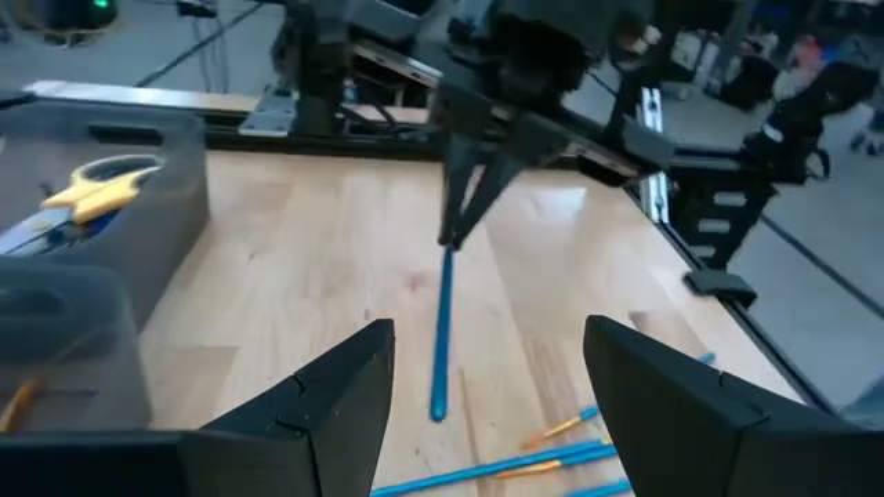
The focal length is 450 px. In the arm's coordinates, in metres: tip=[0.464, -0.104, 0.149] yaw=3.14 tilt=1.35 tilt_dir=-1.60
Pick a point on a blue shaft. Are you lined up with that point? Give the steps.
Blue shaft: at (484, 470)
Where the gripper would land, going straight down: below the image
Offset right in the image ~ 0.029 m
Offset up in the image ~ 0.053 m
Image right, in the arm's axes = (cos(yaw), sin(yaw)) = (cos(3.14), sin(3.14)) = (-1.000, 0.002)
Image up, in the arm's axes = (-sin(yaw), cos(yaw)) = (-0.002, -1.000)
Move = offset right * image right + offset up * image up = 0.029 * (-1.000, 0.002) + 0.053 * (-0.002, -1.000) = (-0.029, -0.053) m
New position = tip + move = (0.464, -0.104) + (-0.029, -0.053) = (0.435, -0.157) m
Distance to move = sqrt((-0.029)**2 + (-0.053)**2) = 0.060 m
Lined up (within 0.02 m)? 0.060 >= 0.02, so no
